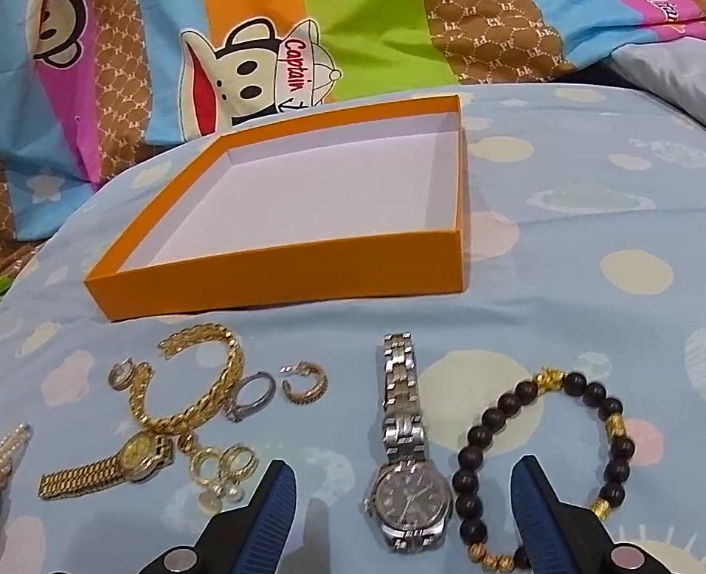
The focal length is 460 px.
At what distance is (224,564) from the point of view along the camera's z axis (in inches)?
2.74

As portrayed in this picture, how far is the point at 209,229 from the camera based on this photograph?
1.006 ft

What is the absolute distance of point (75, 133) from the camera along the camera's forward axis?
0.61m

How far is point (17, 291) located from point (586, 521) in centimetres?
47.0

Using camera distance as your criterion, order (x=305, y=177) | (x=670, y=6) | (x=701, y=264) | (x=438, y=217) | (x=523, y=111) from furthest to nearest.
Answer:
1. (x=670, y=6)
2. (x=523, y=111)
3. (x=305, y=177)
4. (x=438, y=217)
5. (x=701, y=264)

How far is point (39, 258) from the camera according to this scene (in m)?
0.39

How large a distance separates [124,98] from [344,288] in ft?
1.97

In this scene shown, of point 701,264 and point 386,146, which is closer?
point 701,264

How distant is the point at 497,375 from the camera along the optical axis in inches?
6.14

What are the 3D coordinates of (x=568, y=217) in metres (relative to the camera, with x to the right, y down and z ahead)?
(0.113, -0.040, 0.224)

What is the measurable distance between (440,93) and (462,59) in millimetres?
115

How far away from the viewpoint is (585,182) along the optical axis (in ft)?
0.82

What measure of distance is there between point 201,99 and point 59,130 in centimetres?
26.9

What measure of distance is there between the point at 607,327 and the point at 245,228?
0.22 meters

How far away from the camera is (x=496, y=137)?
322mm

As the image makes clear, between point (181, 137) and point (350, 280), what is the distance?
0.48 metres

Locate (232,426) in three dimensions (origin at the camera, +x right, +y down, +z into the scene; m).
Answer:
(-0.049, 0.053, 0.170)

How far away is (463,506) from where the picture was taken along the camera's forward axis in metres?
0.12

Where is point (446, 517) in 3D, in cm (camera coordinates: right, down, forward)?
(2.6, 6.6, 11.8)

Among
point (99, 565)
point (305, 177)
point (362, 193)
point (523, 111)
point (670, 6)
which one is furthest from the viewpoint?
point (670, 6)

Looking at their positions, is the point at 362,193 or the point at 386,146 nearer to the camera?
the point at 362,193

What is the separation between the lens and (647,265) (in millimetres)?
182
